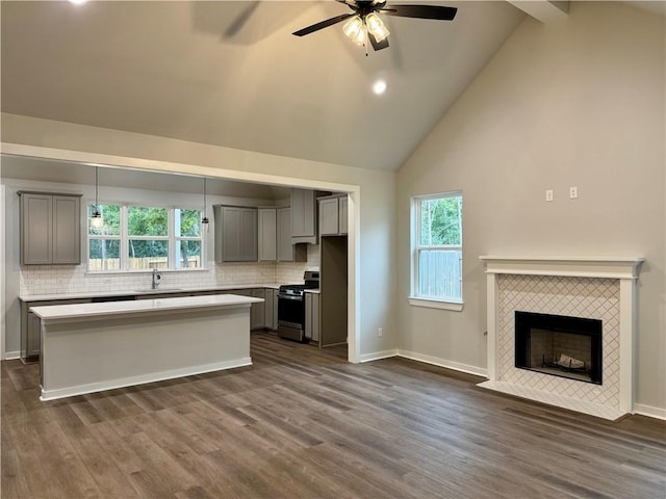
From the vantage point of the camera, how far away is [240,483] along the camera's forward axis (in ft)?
9.82

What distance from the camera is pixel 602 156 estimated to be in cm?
449

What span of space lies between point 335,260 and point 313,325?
1.11 meters

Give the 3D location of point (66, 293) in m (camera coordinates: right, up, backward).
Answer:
(-3.98, -0.66, -6.89)

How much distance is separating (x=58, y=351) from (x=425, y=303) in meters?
4.35

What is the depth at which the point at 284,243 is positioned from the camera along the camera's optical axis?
8742mm

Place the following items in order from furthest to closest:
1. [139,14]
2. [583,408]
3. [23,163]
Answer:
[23,163]
[583,408]
[139,14]

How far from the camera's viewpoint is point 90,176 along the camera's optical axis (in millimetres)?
7043

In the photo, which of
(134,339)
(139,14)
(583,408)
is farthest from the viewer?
(134,339)

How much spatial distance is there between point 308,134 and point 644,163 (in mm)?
3407

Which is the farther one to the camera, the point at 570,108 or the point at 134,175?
the point at 134,175

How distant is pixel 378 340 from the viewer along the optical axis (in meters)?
6.48

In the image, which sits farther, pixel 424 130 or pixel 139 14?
pixel 424 130

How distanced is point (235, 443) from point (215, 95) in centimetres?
316

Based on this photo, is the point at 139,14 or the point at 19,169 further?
the point at 19,169

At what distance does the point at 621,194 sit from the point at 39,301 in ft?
23.4

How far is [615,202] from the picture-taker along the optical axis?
14.4 feet

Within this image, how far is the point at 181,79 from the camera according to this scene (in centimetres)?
419

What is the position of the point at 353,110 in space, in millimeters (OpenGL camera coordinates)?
(235, 1610, -5348)

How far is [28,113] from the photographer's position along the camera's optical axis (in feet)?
13.1

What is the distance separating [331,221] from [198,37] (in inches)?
144

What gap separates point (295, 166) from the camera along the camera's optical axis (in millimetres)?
5727

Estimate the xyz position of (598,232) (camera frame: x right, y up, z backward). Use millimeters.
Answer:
(2604, 168, -4520)
